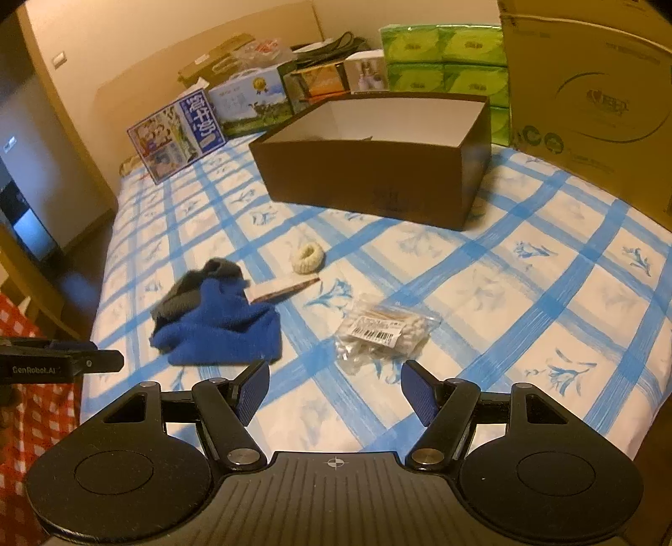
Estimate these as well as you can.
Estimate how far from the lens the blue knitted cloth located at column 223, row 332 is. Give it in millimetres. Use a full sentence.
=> The camera is separated from the blue knitted cloth located at column 223, row 332 by 325 millimetres.
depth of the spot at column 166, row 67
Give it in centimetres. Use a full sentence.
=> In camera coordinates, the spot at column 166, row 67 has a depth of 116.8 centimetres.
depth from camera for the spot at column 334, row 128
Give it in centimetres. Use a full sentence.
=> The z-distance from the camera to the spot at column 334, row 128 is 62.5 centimetres.
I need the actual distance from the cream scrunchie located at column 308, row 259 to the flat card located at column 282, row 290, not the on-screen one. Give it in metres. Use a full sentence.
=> The cream scrunchie located at column 308, row 259 and the flat card located at column 282, row 290 are 0.050 metres apart.
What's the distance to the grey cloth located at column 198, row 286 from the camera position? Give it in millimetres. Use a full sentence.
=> The estimated depth of the grey cloth located at column 198, row 286 from the camera is 354 millimetres.
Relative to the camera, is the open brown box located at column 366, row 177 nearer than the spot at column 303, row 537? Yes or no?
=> No
